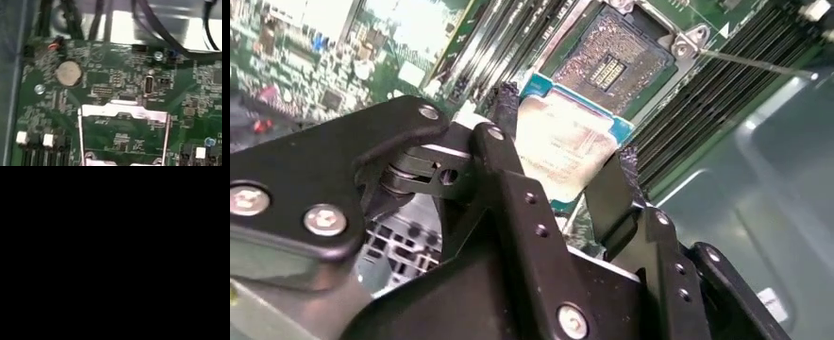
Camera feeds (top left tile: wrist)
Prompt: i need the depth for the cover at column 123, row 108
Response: 24.4 centimeters.

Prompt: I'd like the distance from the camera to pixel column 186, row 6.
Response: 26.6 centimeters.

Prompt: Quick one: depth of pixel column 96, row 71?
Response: 25.1 centimeters.

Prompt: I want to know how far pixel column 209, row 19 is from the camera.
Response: 26.1 centimeters.

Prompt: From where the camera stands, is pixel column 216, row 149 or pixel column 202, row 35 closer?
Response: Pixel column 216, row 149.

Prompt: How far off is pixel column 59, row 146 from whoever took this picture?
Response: 23.0 centimeters.

